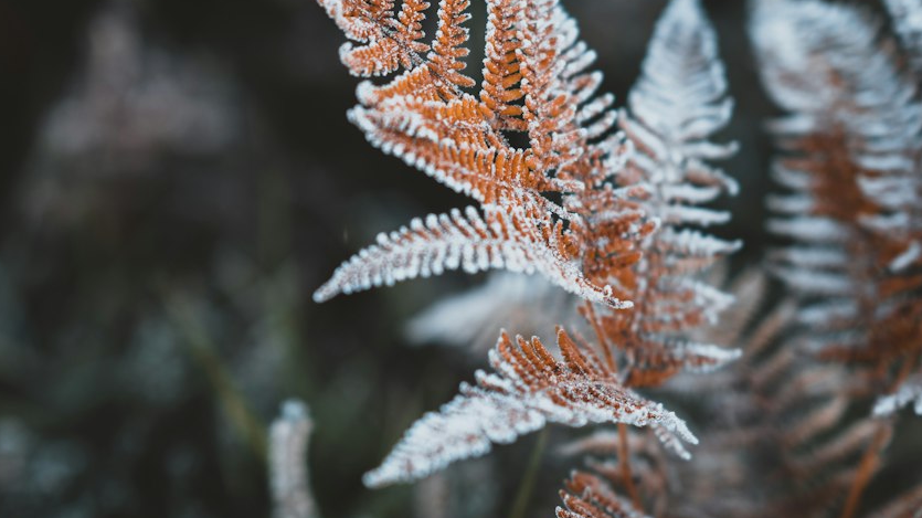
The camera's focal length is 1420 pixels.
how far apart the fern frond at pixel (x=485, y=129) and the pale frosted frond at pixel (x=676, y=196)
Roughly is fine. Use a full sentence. Taking depth into account, the fern frond at pixel (x=485, y=129) and the pale frosted frond at pixel (x=676, y=196) are 0.06 meters apart.
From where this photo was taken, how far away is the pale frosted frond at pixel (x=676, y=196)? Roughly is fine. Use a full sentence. The distance between the lens and the pale frosted frond at pixel (x=676, y=196) is 0.36 meters.
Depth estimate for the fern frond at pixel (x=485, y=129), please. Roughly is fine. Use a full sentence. The depth at the fern frond at pixel (x=485, y=129) is 0.33 meters.
